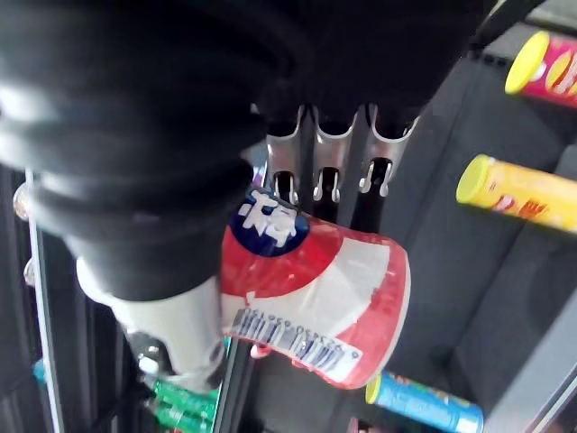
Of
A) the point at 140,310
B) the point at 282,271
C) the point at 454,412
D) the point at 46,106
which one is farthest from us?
the point at 454,412

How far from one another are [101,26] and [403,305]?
104 mm

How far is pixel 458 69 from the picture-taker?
519mm

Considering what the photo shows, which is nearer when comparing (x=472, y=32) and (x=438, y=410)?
(x=472, y=32)

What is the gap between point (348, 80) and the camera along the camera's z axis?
72 millimetres

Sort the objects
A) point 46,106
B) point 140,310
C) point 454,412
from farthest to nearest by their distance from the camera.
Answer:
point 454,412 → point 140,310 → point 46,106

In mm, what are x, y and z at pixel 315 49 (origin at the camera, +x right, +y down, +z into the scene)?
(8, -40, 61)

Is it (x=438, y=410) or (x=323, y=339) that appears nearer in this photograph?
(x=323, y=339)

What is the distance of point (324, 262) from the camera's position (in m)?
0.095

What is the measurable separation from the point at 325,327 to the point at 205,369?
3.9cm

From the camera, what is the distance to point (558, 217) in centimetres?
41.2

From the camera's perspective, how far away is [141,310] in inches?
2.68

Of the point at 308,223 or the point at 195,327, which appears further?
the point at 308,223

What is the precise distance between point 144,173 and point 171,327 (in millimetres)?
43

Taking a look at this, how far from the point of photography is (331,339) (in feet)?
0.298

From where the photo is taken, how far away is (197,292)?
7.1 cm

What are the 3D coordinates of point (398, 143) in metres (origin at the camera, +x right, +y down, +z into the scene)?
(0.050, -0.036, 0.118)

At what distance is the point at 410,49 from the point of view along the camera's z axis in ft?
0.210

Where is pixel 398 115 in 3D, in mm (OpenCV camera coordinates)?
(46, -44, 107)

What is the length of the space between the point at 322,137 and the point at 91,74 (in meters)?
0.101

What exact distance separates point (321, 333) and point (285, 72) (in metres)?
0.077

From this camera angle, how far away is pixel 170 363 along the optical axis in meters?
0.076
